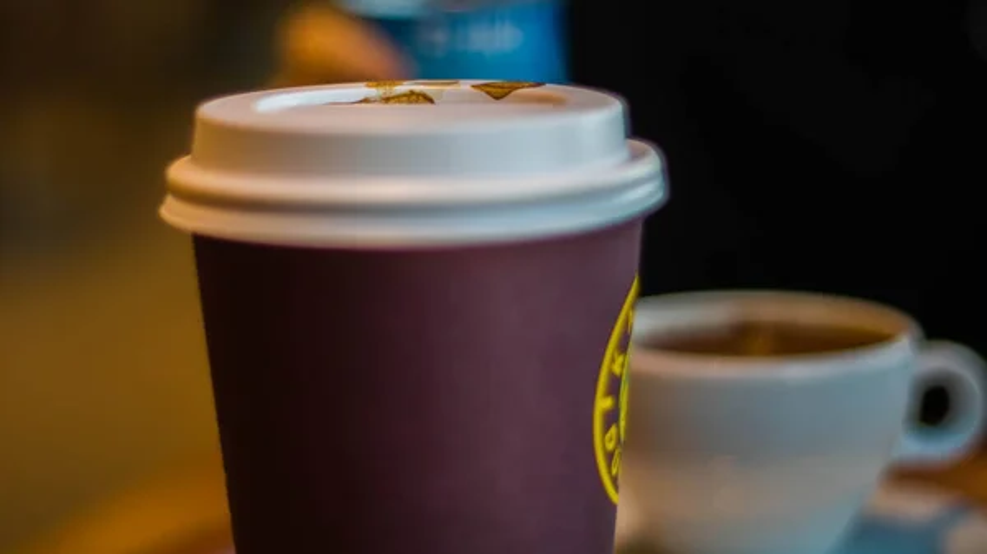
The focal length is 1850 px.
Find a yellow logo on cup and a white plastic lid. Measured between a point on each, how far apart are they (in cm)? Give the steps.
Yellow logo on cup: at (614, 398), depth ~ 36.0 cm
White plastic lid: at (413, 165), depth ~ 32.3 cm
Offset across the image ~ 5.7 cm
Depth offset = 36.0 - 32.3 = 3.7 cm
Distance = sqrt(offset across the image**2 + depth offset**2) = sqrt(5.7**2 + 3.7**2) = 6.8 cm
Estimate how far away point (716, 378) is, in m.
0.422
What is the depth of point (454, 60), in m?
0.463
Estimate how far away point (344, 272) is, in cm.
32.6
